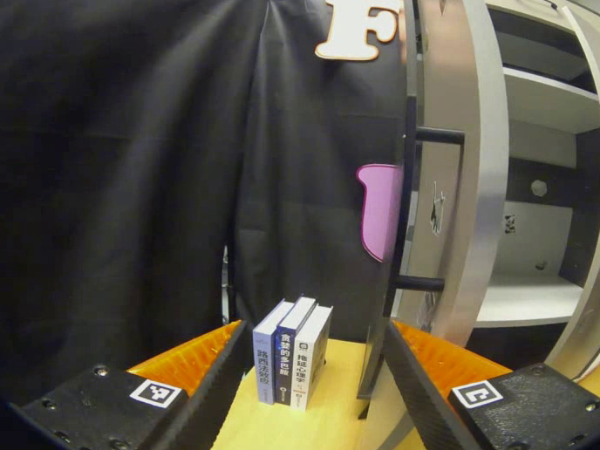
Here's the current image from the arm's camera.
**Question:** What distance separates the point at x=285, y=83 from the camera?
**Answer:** 65.2 cm.

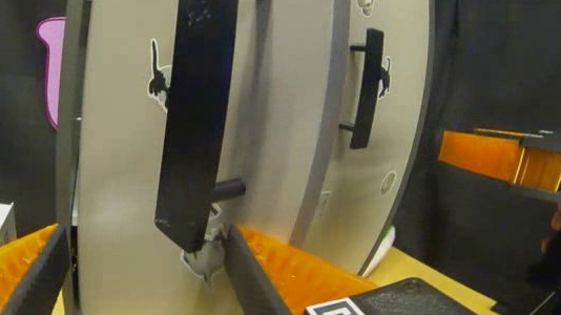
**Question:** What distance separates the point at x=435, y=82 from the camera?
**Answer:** 82.0 cm.

